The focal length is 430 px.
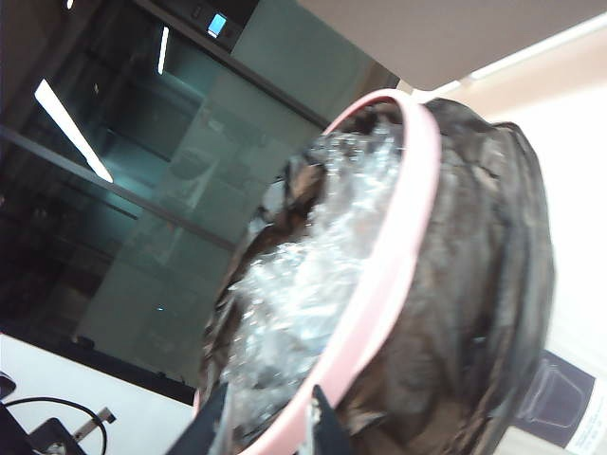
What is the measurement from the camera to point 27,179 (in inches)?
103.97

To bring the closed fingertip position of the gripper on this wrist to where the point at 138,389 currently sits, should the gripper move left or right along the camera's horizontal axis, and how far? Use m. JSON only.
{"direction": "left", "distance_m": 0.399}

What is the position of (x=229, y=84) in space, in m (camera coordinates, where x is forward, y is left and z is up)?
(2.901, 0.536, 0.949)

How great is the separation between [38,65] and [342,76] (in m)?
1.97

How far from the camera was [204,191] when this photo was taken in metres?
2.87

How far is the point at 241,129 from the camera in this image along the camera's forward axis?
9.635 feet

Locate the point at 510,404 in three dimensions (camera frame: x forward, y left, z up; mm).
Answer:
(203, -94, -84)

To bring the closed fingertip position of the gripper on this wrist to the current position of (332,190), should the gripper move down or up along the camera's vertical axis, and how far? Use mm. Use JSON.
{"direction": "up", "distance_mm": 59}

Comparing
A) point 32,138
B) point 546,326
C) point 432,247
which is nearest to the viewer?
point 432,247

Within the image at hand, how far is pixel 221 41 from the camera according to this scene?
9.438ft

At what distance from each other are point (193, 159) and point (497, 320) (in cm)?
282.6

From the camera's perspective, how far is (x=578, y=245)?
0.41m

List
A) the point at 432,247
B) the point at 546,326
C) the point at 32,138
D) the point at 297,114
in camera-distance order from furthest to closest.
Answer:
1. the point at 297,114
2. the point at 32,138
3. the point at 546,326
4. the point at 432,247

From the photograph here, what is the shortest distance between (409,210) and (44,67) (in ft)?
10.21

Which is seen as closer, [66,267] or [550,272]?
[550,272]

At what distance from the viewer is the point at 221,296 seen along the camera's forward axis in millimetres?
347

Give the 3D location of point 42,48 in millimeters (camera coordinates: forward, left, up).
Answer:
(2633, 1626, 1082)

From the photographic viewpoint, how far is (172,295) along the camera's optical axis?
277.1cm

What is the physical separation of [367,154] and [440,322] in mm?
123

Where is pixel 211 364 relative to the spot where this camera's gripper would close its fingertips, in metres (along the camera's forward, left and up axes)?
(0.220, 0.063, -0.064)

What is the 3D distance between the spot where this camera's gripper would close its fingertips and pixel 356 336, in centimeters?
8.2

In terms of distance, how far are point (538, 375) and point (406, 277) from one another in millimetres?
109

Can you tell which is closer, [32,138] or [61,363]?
[61,363]

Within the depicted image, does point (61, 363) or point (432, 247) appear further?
point (61, 363)

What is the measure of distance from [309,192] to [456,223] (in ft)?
0.55

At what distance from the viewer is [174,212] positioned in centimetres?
280.8

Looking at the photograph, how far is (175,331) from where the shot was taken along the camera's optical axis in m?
2.77
